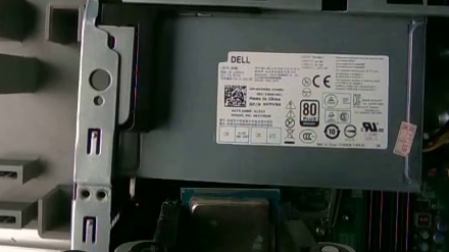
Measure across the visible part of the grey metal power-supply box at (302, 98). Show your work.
True size ≈ 11.6 cm
Edge pixels: (166, 93), (420, 104)
Size in pixels = √((420 − 166)² + (104 − 93)²) = 254 px
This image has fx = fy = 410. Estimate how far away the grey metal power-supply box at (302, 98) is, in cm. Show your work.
Distance from the camera = focal length × true size / size in pixels = 410 × 11.6 / 254 = 18.7 cm
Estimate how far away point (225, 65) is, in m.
0.19
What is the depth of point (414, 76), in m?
0.18
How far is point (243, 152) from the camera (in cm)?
18.6
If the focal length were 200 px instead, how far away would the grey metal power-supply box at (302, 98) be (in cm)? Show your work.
Distance from the camera = focal length × true size / size in pixels = 200 × 11.6 / 254 = 9.1 cm
